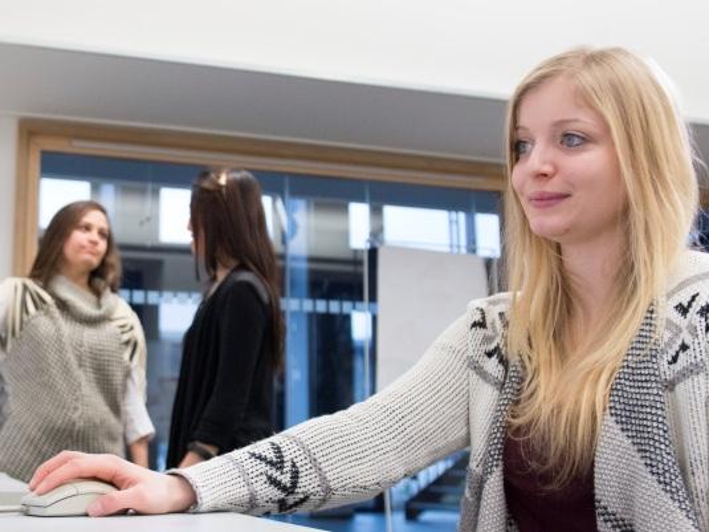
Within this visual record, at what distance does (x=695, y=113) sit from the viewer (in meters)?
4.71

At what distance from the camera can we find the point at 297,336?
4.90 metres

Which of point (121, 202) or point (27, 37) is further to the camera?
point (121, 202)

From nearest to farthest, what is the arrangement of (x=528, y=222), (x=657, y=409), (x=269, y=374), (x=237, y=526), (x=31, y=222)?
(x=237, y=526), (x=657, y=409), (x=528, y=222), (x=269, y=374), (x=31, y=222)

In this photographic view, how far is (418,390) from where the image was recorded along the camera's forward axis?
134cm

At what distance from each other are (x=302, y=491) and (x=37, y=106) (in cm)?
334

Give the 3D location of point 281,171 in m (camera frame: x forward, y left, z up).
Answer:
(4.80, 0.30, 0.38)

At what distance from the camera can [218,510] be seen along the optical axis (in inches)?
45.1

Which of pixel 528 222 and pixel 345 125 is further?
pixel 345 125

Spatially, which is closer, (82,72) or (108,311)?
(108,311)

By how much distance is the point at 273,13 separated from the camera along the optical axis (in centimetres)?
420

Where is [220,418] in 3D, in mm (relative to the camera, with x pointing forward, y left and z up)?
(2322, 263, -300)

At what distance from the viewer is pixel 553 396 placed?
4.11 ft

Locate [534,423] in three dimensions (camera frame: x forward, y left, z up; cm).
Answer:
(126, -19, -17)

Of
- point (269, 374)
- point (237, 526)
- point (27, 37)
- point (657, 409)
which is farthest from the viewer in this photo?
point (27, 37)

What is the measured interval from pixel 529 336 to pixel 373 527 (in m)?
3.66

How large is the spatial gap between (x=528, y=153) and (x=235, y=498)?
1.69 feet

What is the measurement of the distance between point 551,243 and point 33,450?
1.68m

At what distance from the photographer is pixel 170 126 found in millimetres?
4522

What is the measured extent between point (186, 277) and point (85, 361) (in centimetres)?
187

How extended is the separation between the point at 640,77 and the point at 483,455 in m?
0.45

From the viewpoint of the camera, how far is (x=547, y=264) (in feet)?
4.54

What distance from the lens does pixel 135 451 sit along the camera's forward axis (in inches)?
114
